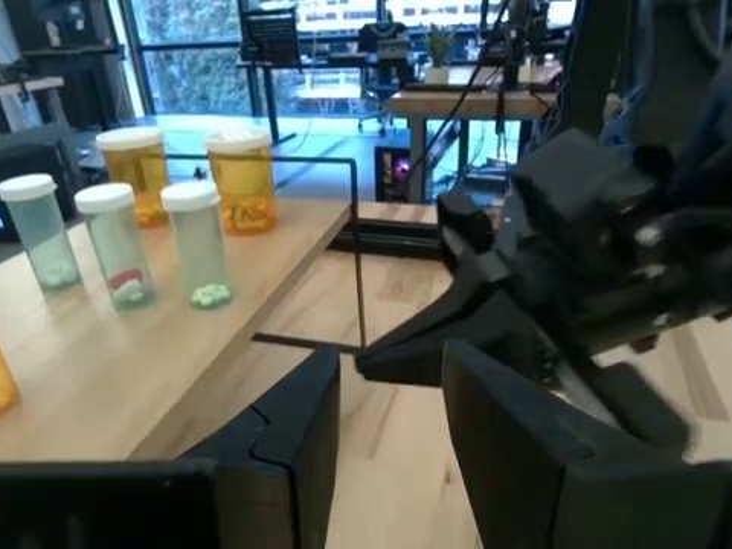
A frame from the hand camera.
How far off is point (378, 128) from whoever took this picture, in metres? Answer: 4.106 m
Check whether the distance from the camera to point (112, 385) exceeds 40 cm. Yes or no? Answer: No
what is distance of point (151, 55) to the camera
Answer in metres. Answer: 4.431 m
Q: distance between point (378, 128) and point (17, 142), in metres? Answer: 2.564 m
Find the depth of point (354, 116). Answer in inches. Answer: 161.7 in
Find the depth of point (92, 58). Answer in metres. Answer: 3.571 m
